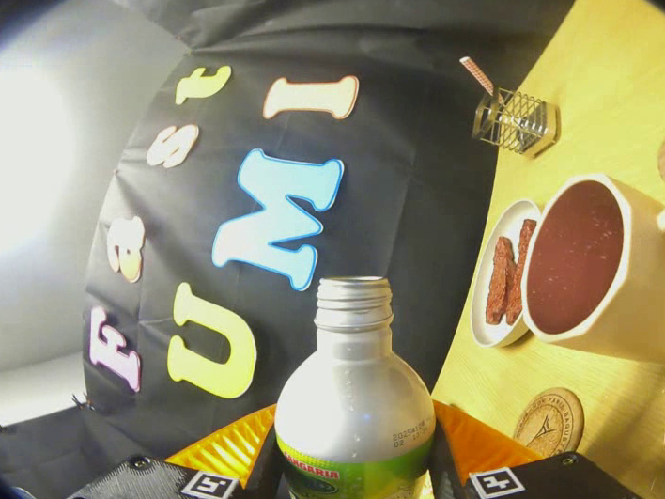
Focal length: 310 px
> How far does the camera sit from the coaster @ (549, 422)?
1: 7.4 centimeters
2: 27.9 centimeters
3: 54.1 centimeters
4: 14.4 centimeters
4
> The point at (115, 159): less than 200 centimeters from camera?
1: Yes
2: No
1
> How distant is the coaster @ (549, 422) from the point at (351, 74)?
1: 134.4 centimeters
2: 89.6 centimeters
3: 59.7 centimeters
4: 201.5 centimeters
2
> i need the depth for the point at (405, 412)
1: 8.9 centimeters
2: 16.6 centimeters
1
> Looking at this photo, what's the depth of the point at (105, 203)?
1: 90.9 centimeters
2: 20.1 centimeters
3: 42.7 centimeters
4: 9.4 centimeters
1
> Work out how far the point at (351, 74) is from the camera's viewpoint.
1: 38.2 centimeters
2: 70.9 centimeters
2
> Looking at this photo, what's the depth of the point at (199, 286)?
1: 46.2 centimeters
2: 74.5 centimeters
2
> is the point at (252, 202) further away than 50 centimeters from cam
1: No
2: Yes
2
